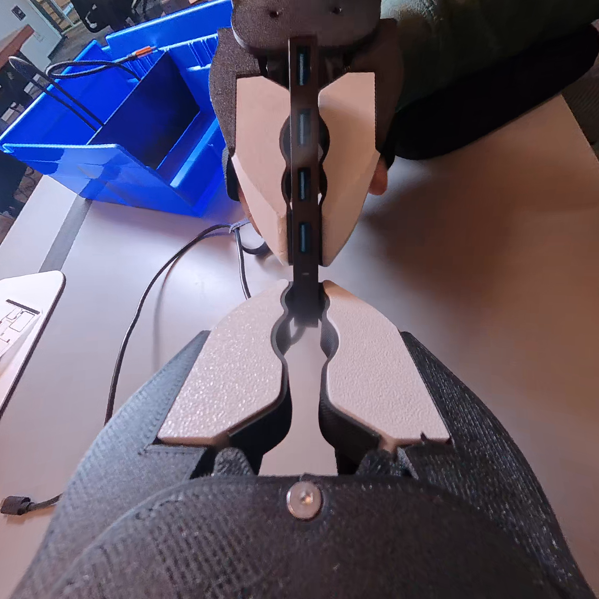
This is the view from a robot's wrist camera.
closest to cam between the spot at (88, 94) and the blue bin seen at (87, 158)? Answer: The blue bin seen at (87, 158), I think.
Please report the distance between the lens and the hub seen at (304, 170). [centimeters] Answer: Roughly 11.1 centimeters.
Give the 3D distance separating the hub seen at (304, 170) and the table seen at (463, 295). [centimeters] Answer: They're about 14.3 centimeters apart.
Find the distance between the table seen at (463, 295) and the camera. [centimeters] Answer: That's 19.0 centimeters.
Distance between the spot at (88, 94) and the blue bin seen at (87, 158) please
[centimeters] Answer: Somewhere around 24.0 centimeters.
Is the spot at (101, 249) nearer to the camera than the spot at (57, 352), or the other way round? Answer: The spot at (57, 352) sits closer.
